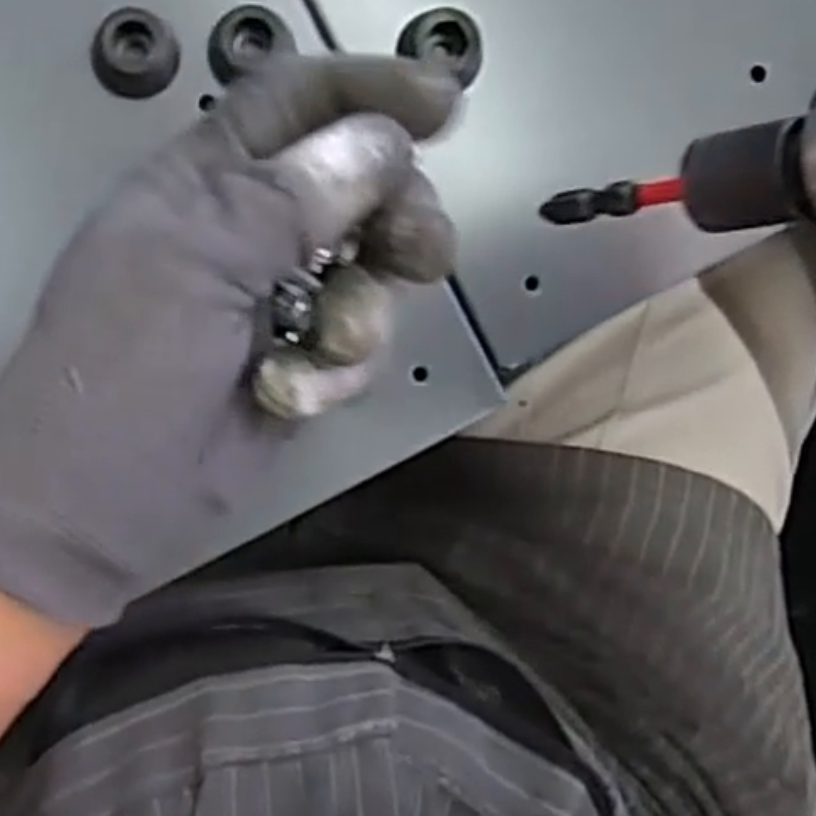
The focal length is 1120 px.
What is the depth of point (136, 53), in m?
0.315
